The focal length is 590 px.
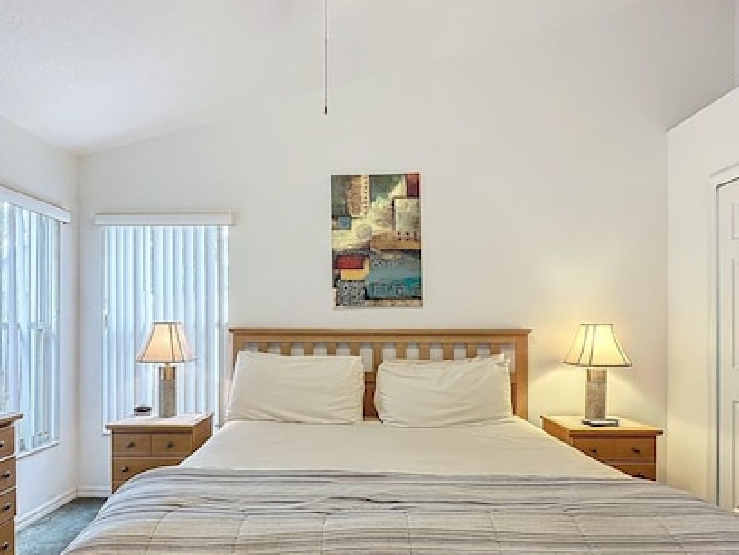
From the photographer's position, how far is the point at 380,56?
142 inches

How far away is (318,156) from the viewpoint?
12.5 ft

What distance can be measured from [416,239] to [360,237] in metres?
0.35

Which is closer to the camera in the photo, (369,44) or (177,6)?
(177,6)

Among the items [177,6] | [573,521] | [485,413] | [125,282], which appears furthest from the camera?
[125,282]

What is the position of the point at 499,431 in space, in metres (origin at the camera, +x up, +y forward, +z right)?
(-0.78, 2.93, 0.65)

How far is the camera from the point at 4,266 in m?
3.12

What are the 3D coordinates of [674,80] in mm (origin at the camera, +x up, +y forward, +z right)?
(1204, 3834, 1878)

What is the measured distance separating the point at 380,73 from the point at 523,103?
3.01 ft

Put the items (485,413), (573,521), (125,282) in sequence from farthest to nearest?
1. (125,282)
2. (485,413)
3. (573,521)

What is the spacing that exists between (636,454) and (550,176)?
1.73 meters

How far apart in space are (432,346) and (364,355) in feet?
1.42

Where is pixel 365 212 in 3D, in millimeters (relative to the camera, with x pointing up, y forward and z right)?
(402, 3744, -31)

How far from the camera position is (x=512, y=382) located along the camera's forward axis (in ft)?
11.9

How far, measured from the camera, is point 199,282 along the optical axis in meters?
3.77

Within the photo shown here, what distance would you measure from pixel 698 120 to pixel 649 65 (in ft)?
1.80

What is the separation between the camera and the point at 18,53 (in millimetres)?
2633

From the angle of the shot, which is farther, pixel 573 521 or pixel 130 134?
pixel 130 134

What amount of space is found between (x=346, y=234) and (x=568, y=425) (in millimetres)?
1731

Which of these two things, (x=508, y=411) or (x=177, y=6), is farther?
(x=508, y=411)

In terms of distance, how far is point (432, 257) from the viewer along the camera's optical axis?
3.73m

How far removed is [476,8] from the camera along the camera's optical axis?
3326mm

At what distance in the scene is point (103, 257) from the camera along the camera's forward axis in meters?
3.81
